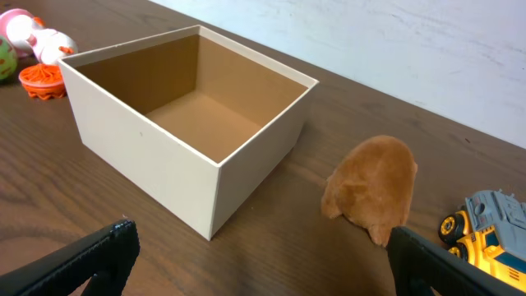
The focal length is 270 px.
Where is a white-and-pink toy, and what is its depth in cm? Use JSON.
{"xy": [39, 40], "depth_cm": 36.6}
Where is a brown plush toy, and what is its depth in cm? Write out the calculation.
Location: (367, 194)
Opposite edges: (339, 165), (409, 204)
Span in pixels = sqrt((409 - 339)^2 + (204 - 165)^2) = 80 px
Physical span ≈ 7.5 cm
Distance = focal length * physical span / span in pixels = 270 * 7.5 / 80 = 25.3 cm
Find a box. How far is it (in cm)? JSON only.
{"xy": [191, 106], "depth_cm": 38.8}
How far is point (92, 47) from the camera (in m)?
0.458
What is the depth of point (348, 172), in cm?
26.3
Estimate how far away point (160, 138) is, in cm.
20.3
